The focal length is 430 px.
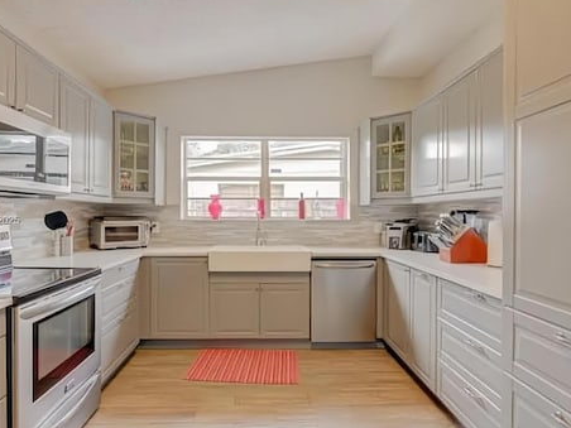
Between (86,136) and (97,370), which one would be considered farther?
(86,136)

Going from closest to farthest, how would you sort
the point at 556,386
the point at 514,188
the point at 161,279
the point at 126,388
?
1. the point at 556,386
2. the point at 514,188
3. the point at 126,388
4. the point at 161,279

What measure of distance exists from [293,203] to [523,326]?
118 inches

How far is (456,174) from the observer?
9.92ft

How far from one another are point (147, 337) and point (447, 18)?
3.44 m

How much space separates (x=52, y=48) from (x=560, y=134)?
3.20 metres

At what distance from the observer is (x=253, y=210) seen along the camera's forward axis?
4.39 metres

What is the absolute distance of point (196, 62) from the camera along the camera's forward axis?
3.81 meters

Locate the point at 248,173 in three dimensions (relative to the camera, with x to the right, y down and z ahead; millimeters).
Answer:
(-392, -418, 4421)

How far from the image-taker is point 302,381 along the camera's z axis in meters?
3.01

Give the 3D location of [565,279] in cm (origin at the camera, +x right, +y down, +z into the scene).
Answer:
(87, 21, 137)

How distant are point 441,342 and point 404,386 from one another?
0.56 m

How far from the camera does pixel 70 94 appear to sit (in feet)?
9.27

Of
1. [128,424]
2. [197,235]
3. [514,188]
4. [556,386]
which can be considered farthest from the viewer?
[197,235]

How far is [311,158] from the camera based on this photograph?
444cm

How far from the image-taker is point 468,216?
3.37 metres

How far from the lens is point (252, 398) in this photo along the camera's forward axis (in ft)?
8.94

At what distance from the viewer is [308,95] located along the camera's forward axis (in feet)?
14.2

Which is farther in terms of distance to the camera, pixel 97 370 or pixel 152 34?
pixel 152 34

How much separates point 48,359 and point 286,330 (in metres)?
2.12

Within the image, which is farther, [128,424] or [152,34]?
[152,34]

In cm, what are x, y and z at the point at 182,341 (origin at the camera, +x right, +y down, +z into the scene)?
(-91, 113, 371)

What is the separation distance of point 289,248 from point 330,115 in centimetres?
143
